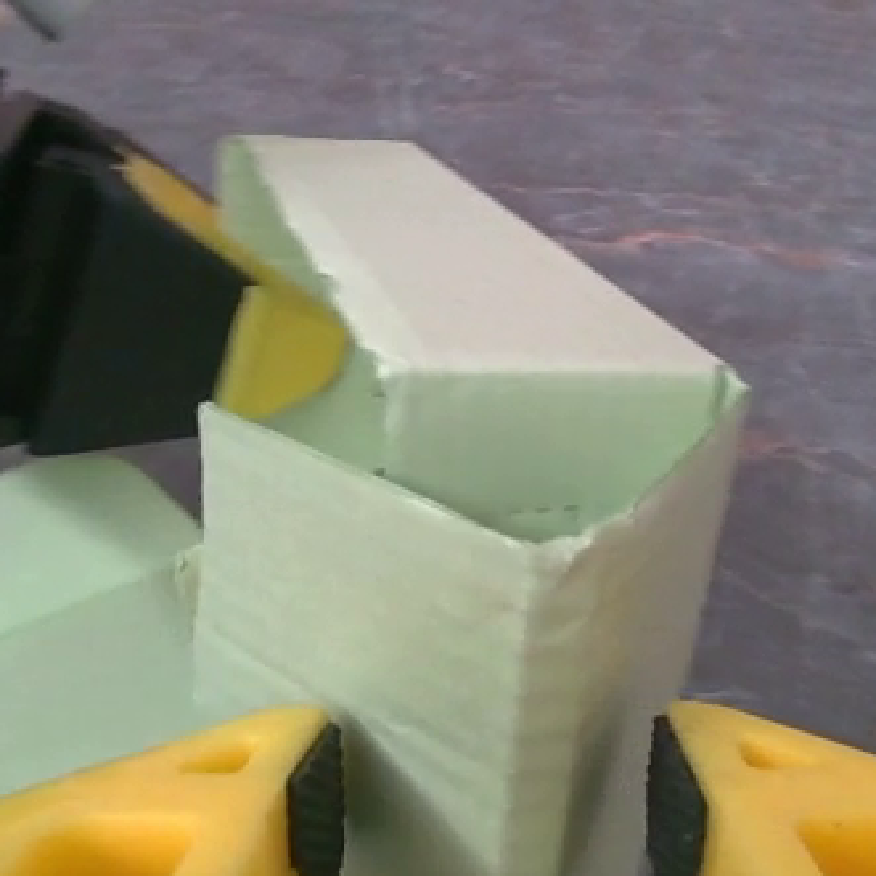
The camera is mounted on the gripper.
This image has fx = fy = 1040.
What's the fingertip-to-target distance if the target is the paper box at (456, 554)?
0.9 in
